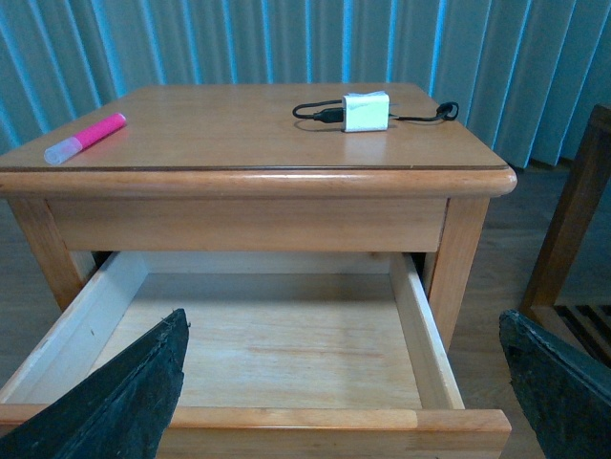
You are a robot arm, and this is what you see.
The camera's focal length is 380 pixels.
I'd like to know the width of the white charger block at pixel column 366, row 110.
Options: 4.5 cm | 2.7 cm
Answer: 4.5 cm
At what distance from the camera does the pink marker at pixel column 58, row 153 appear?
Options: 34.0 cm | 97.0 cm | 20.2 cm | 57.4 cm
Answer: 34.0 cm
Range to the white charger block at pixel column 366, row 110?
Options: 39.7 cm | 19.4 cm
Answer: 39.7 cm
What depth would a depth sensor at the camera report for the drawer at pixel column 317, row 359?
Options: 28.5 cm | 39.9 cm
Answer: 39.9 cm
